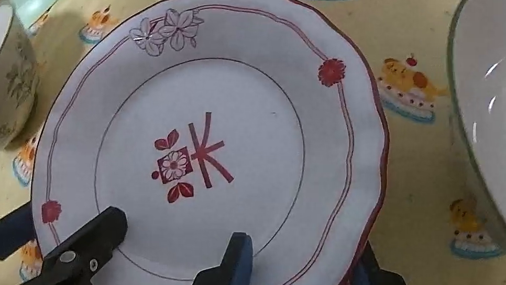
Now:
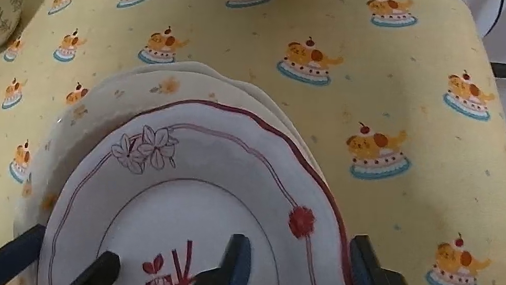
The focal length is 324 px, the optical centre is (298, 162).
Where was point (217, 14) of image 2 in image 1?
[437, 271]
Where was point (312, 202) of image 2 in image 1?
moved
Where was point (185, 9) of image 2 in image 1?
[376, 239]
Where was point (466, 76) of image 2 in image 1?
out of view
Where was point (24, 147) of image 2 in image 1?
out of view
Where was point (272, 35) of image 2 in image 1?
out of view
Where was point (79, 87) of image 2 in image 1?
out of view
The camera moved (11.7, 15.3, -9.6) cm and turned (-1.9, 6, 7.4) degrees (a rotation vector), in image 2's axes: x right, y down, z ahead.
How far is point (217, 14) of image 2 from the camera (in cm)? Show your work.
Match in image 1: (437, 271)
Lens distortion: too large to triangulate
Depth by eye ≈ 23.1 cm
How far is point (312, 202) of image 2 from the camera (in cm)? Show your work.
Match in image 1: it moved, so can't triangulate
Depth by eye ≈ 12.3 cm
